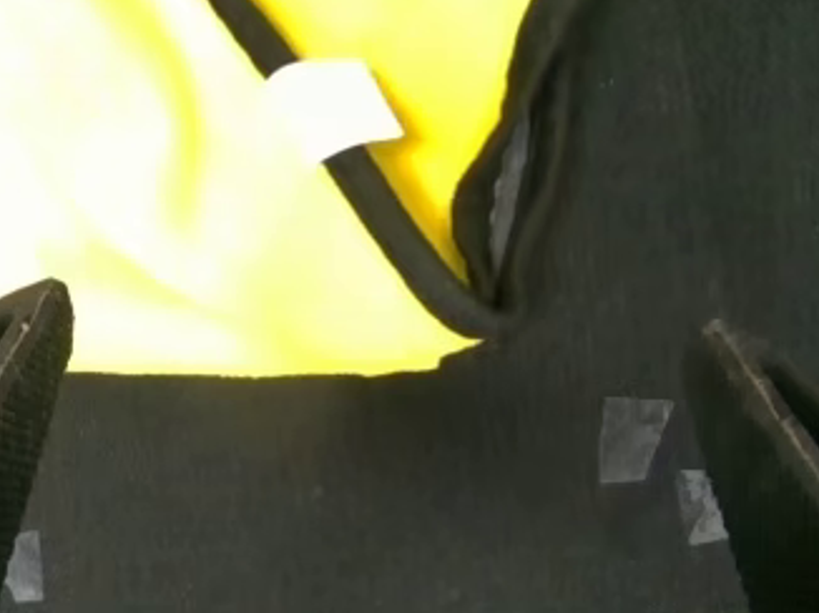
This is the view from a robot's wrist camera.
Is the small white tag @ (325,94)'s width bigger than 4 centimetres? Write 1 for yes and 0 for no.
0
